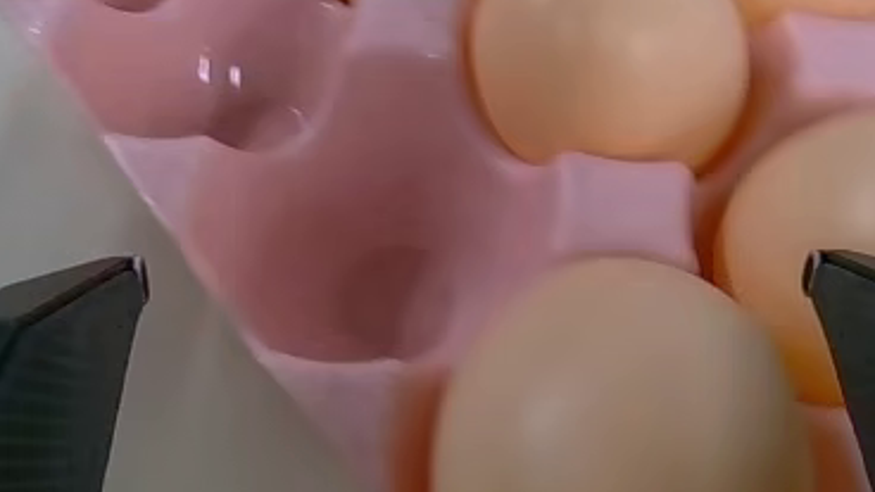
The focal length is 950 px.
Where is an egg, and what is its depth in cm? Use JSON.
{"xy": [619, 478], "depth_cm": 8.9}
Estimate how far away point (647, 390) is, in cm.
9.2
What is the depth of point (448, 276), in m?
0.143
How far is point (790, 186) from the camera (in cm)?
11.4
